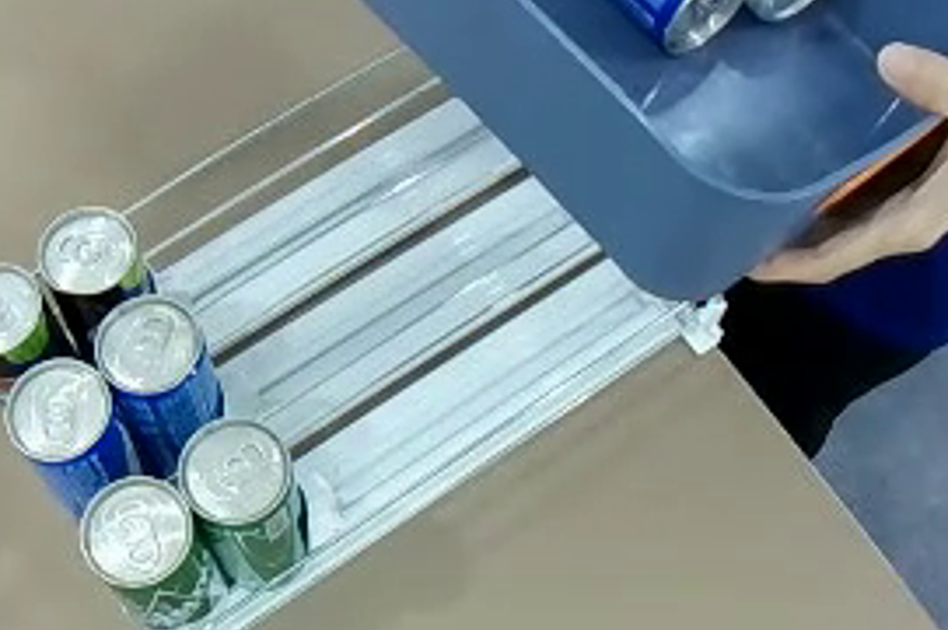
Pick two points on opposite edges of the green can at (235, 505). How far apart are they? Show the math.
Real size ≈ 4.6 cm
Opposite edges: (201, 522), (293, 479)
Size in the image = √((293 - 201)² + (522 - 479)²) = 102 px
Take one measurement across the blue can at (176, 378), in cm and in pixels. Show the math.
Real size ≈ 4.8 cm
Opposite edges: (117, 401), (212, 365)
Size in the image = √((212 - 117)² + (401 - 365)²) = 102 px
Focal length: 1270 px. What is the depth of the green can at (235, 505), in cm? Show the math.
Distance = focal length · real size / size in the image = 1270 · 4.6 / 102 = 57.3 cm
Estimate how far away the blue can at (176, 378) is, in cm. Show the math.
Distance = focal length · real size / size in the image = 1270 · 4.8 / 102 = 59.8 cm
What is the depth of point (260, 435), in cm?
57.5
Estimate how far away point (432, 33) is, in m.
0.505
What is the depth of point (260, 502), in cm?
56.5
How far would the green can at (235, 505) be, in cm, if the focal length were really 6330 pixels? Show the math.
Distance = focal length · real size / size in the image = 6330 · 4.6 / 102 = 285.5 cm
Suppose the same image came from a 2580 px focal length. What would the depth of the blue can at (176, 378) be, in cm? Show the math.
Distance = focal length · real size / size in the image = 2580 · 4.8 / 102 = 121.4 cm
